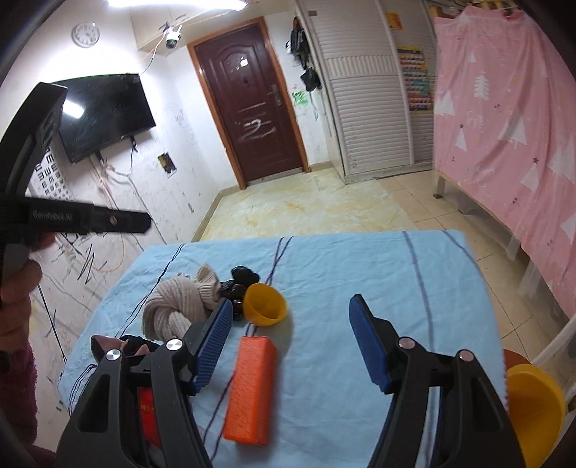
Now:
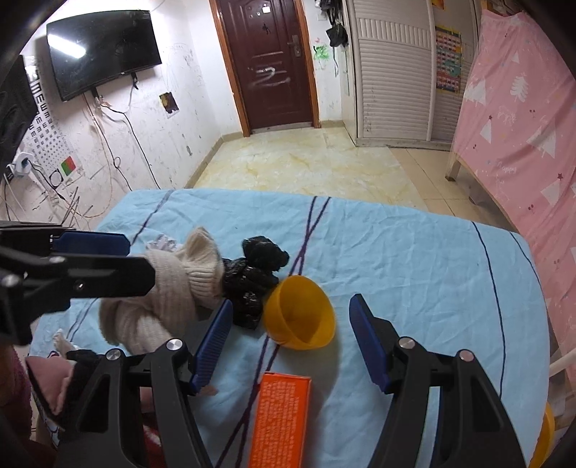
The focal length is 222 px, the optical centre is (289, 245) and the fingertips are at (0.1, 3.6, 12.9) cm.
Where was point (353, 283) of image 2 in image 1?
[302, 288]
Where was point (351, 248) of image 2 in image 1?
[303, 268]
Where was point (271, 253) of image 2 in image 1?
[247, 275]
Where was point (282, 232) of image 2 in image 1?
[259, 264]
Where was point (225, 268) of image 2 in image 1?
[221, 285]
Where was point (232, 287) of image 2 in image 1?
[226, 296]
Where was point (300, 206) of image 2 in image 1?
[271, 245]
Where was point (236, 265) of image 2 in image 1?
[228, 283]
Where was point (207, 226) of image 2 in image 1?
[210, 264]
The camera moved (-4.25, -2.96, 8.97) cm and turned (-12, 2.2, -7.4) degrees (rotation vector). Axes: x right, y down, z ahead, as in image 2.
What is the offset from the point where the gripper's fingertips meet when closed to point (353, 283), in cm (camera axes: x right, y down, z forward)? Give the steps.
In image 1: (302, 288)
Lens distortion: small
With the camera's turn undone = (302, 288) rotated by (12, -2.2, 7.4) degrees = (291, 242)
Shift in x = 291 - 353 = -62 px
Pixels from centre = 291 - 289 = 2 px
Depth = (focal length * move right - pixels from centre * move ahead) / shift = (222 * (-4.25) - 2 * 8.97) / (-62) = (-943.5 - 17.94) / (-62) = -961.44 / (-62) = 15.5 cm
Right of the camera ~ 4.7 cm
Down from the camera ~ 2.8 cm
From the fingertips = (right, down, depth) - fingertips = (4.7, 2.8, 15.5) - (0.1, 3.6, 12.9) = (4.6, -0.8, 2.6) cm
If I closed now, would that point be between the fingertips? no
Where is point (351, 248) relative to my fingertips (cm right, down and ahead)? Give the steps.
In image 1: (303, 268)
Lens distortion: small
With the camera's turn undone = (303, 268) rotated by (12, -2.2, 7.4) degrees = (294, 223)
Shift in x = 294 - 351 = -57 px
Pixels from centre = 294 - 289 = 5 px
Depth = (focal length * move right - pixels from centre * move ahead) / shift = (222 * (-4.25) - 5 * 8.97) / (-57) = (-943.5 - 44.85) / (-57) = -988.35 / (-57) = 17.3 cm
Right of the camera ~ 5.1 cm
Down from the camera ~ 0.3 cm
From the fingertips = (right, down, depth) - fingertips = (5.1, 0.3, 17.3) - (0.1, 3.6, 12.9) = (5.0, -3.3, 4.4) cm
If I closed now, would that point be between the fingertips? no
